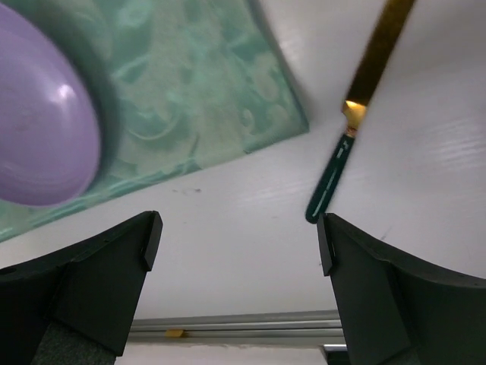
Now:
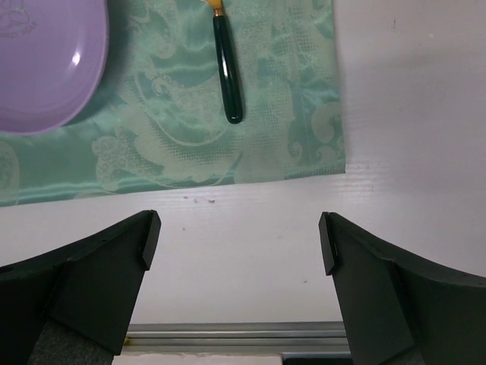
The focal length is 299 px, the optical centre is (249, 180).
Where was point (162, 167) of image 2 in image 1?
[135, 166]
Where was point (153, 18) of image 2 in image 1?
[86, 26]
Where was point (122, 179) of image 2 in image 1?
[112, 183]
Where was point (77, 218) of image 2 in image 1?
[99, 225]
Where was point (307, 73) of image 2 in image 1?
[229, 29]
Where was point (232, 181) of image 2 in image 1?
[198, 167]
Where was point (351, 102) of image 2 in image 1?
[289, 45]
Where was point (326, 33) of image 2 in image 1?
out of view
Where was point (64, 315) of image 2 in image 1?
on the gripper
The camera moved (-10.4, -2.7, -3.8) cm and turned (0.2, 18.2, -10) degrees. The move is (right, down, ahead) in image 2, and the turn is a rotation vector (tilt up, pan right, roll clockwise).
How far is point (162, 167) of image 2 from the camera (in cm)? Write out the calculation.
Same point in image 1: (135, 166)
Lens distortion: small
Without the rotation = (135, 166) rotated by (-0.2, -18.2, 10) degrees = (12, 131)
Disparity in x = 12 - 162 = -150 px
Pixels from centre = 12 - 249 = -237 px
Depth = (focal length * move right - pixels from centre * move ahead) / disparity = (299 * (-10.4) - (-237) * (-3.8)) / (-150) = (-3109.6 - 900.6) / (-150) = -4010.2 / (-150) = 26.7 cm
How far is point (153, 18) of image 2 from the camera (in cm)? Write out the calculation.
Same point in image 1: (86, 26)
Lens distortion: small
Without the rotation = (86, 26) rotated by (-0.2, -18.2, 10) degrees = (-26, -54)
Disparity in x = -26 - 153 = -179 px
Pixels from centre = -26 - 249 = -275 px
Depth = (focal length * move right - pixels from centre * move ahead) / disparity = (299 * (-10.4) - (-275) * (-3.8)) / (-179) = (-3109.6 - 1045) / (-179) = -4154.6 / (-179) = 23.2 cm
